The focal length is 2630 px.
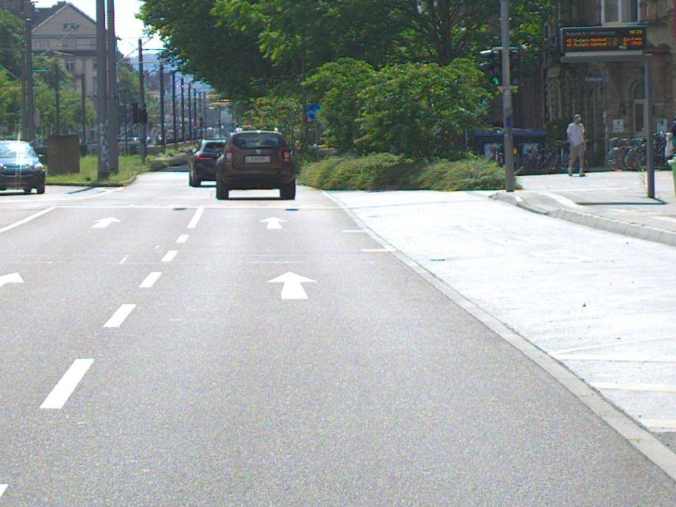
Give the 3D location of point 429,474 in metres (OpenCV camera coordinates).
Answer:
(0.41, 0.97, 11.68)

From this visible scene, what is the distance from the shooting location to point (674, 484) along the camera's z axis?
1123 centimetres

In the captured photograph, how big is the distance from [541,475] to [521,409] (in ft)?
9.13

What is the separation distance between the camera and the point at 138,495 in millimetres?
10958

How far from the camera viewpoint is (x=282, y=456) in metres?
12.2

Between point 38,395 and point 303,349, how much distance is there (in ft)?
10.9

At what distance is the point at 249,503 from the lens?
10.7 metres

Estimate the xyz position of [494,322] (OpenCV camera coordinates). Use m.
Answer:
(1.24, 0.54, 20.84)

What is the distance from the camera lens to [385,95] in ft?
252

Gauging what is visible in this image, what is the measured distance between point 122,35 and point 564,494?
69.5 m

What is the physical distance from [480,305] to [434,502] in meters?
12.3

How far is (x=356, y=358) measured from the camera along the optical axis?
56.9ft

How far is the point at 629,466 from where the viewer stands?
11.9 m

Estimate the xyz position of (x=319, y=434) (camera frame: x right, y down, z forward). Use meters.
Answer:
(-0.09, 0.90, 13.19)

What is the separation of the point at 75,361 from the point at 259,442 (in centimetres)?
432

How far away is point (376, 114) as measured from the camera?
78.3m

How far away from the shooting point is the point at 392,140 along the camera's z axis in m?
77.7
